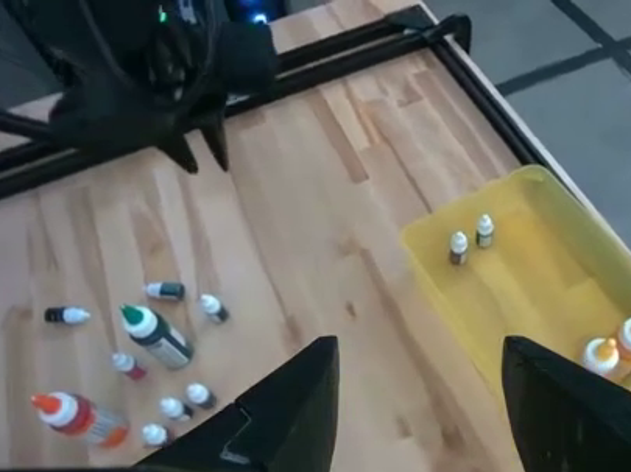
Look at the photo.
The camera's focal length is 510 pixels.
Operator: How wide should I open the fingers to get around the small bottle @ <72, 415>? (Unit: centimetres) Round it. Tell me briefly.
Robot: roughly 3 cm
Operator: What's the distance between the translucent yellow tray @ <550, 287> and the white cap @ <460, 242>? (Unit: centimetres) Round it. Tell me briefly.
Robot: That's roughly 11 cm.
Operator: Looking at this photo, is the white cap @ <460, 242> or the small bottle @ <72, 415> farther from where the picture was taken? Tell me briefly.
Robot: The white cap lies farther out.
